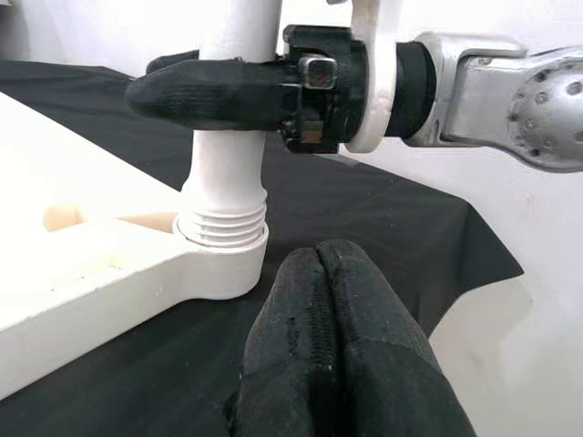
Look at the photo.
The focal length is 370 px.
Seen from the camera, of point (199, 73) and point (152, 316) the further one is point (152, 316).
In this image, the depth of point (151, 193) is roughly 10.1 inches.
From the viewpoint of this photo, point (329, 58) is 6.1 inches away.
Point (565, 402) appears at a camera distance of 19.8 inches.
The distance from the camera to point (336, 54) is 6.2 inches.
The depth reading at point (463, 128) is 7.6 inches.
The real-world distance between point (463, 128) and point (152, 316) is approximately 7.9 inches.
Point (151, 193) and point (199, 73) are 5.3 inches apart.
